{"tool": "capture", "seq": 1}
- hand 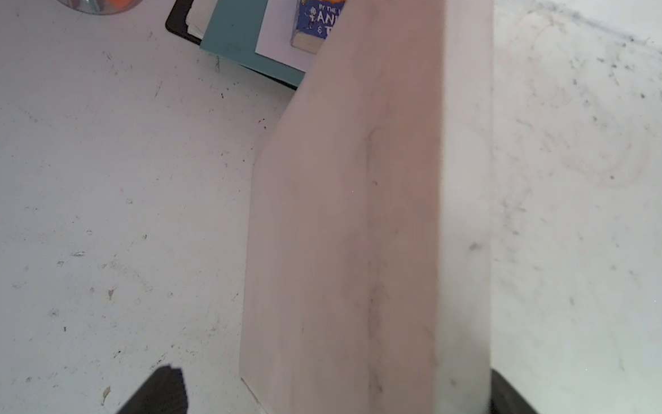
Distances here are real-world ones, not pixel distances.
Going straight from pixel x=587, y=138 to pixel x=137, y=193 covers 0.297 m.
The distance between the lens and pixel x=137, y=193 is 0.301 m.
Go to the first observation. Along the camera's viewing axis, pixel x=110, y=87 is 0.306 m out.
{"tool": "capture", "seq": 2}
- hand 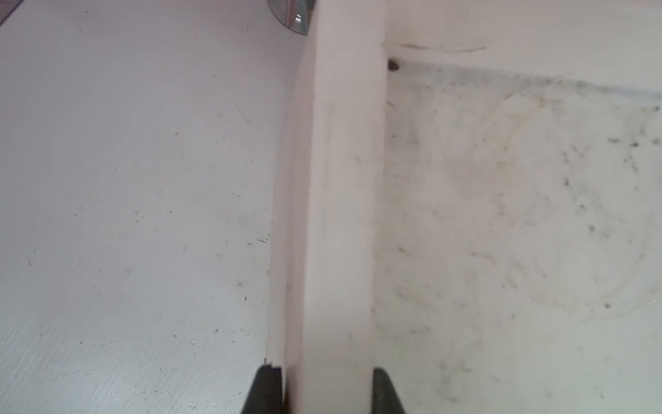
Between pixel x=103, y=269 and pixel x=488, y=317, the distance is 0.307 m.
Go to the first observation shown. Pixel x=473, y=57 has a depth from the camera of 0.082 m.
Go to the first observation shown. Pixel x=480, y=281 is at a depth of 0.079 m.
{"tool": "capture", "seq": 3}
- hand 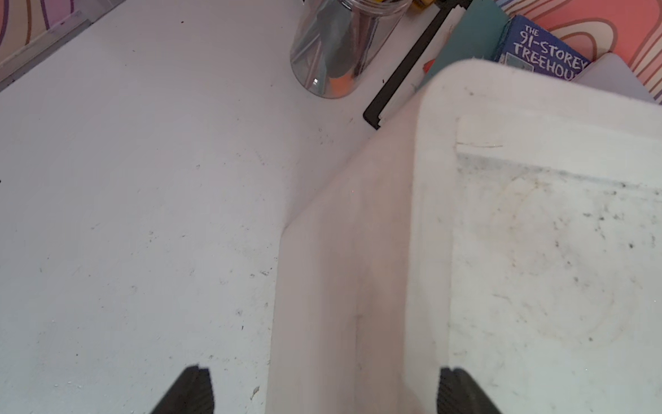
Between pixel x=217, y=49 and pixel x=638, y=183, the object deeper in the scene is pixel x=217, y=49.
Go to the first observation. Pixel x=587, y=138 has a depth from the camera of 0.144 m.
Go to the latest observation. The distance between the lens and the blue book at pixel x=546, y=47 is 0.447 m.
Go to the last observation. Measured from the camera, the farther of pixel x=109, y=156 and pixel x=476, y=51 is pixel x=476, y=51.
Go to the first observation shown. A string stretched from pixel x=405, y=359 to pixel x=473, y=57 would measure 0.064 m.
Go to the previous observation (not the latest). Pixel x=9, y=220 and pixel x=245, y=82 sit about 0.214 m from each other.
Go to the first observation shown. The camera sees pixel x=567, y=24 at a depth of 0.150 m.
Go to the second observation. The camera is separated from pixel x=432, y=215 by 0.107 m.
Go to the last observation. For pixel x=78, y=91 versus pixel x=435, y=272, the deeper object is pixel x=78, y=91.
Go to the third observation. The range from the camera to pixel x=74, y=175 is 0.335 m.
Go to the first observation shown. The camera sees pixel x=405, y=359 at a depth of 0.085 m.
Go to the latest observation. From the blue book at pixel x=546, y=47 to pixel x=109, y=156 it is 0.496 m.
